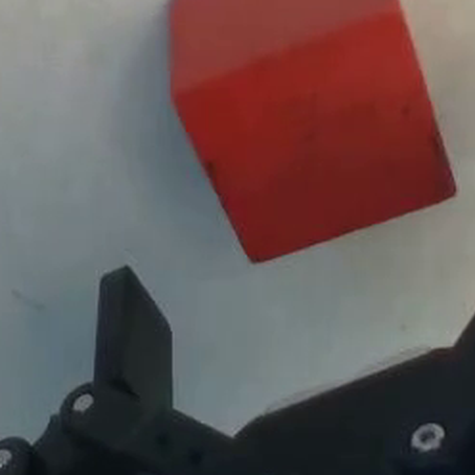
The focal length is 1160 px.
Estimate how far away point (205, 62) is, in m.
0.25
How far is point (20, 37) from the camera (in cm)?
28.5
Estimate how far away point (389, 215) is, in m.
0.26
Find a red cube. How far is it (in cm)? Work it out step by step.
Location: (305, 85)
Opposite edges: (186, 131), (417, 54)
Apparent span = sqrt((417 - 186)**2 + (131 - 54)**2) = 243 px
Actual span ~ 5.0 cm
Depth = focal length * actual span / apparent span = 1160 * 5.0 / 243 = 23.9 cm
